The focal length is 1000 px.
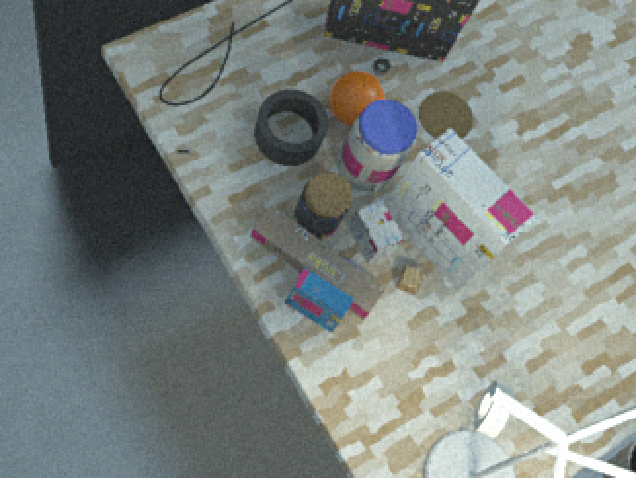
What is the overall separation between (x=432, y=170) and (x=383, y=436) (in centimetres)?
36.0

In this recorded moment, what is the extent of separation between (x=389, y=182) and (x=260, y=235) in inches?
8.60

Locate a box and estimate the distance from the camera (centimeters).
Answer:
[318, 299], 132.4 centimeters

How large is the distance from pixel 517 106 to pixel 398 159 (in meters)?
0.310

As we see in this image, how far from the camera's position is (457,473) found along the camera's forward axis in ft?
4.425

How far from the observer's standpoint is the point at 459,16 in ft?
4.825

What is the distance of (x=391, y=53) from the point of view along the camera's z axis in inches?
62.12

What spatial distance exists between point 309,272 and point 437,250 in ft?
0.670

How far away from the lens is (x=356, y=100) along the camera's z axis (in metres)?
1.451

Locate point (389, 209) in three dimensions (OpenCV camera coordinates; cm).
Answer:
(10.4, -4.3, 145.9)

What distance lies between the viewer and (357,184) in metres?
1.459

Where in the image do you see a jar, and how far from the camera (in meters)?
(322, 203), 1.355 meters

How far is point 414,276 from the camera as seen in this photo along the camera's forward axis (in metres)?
1.420

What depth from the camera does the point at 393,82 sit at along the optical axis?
1.559 meters

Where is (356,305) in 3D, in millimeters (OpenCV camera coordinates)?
(52, 90, 1384)

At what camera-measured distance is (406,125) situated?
137.3 cm
